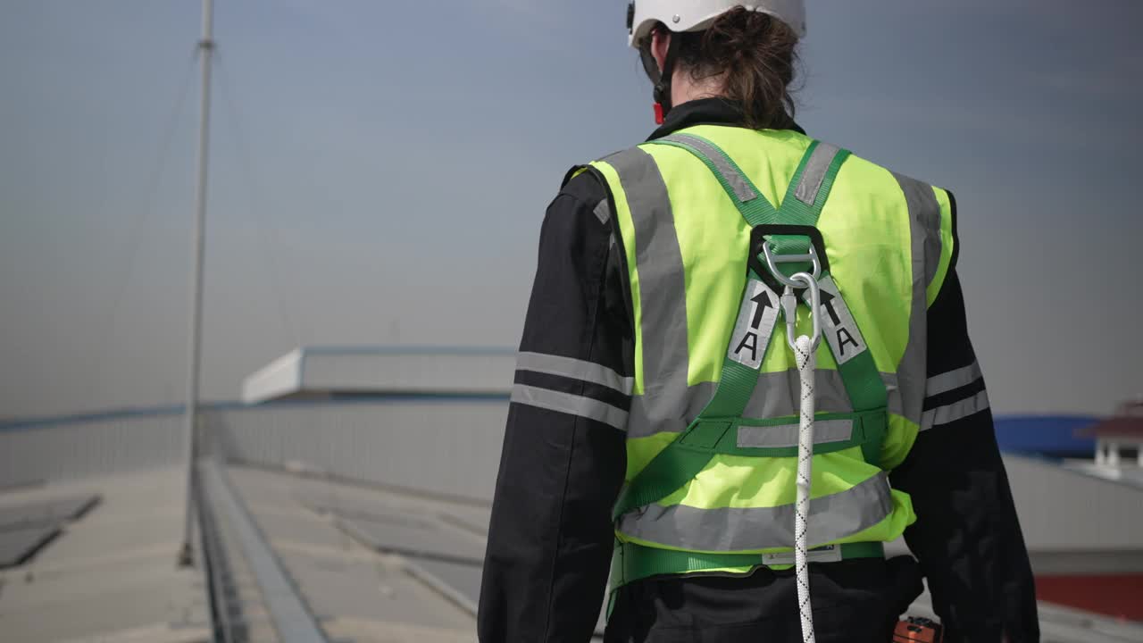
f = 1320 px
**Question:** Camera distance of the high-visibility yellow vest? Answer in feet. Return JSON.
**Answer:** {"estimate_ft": 5.4}

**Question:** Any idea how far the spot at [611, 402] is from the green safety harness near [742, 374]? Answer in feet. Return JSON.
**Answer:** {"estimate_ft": 0.6}

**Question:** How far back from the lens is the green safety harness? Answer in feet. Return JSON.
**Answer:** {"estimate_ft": 5.5}

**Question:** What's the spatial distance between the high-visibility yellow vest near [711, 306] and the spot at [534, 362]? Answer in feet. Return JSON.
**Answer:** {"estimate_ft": 0.8}

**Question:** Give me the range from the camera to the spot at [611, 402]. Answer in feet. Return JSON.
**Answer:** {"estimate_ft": 5.4}

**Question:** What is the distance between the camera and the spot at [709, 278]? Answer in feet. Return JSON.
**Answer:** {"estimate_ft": 5.5}

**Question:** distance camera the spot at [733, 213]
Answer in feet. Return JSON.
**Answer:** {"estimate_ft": 5.5}

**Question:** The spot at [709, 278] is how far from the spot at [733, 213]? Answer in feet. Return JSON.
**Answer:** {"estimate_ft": 0.3}

